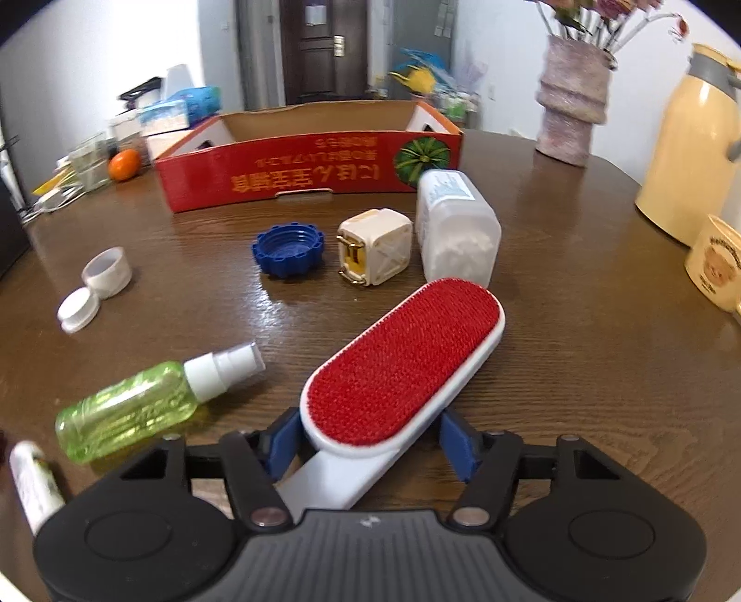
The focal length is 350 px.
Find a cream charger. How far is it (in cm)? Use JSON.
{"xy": [375, 250], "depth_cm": 21.8}
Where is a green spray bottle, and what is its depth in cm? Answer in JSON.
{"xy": [135, 408], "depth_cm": 14.5}
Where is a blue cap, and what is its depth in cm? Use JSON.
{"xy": [287, 250], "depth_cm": 25.4}
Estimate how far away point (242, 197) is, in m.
0.335
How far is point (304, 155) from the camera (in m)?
0.305
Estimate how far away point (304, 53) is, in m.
3.353
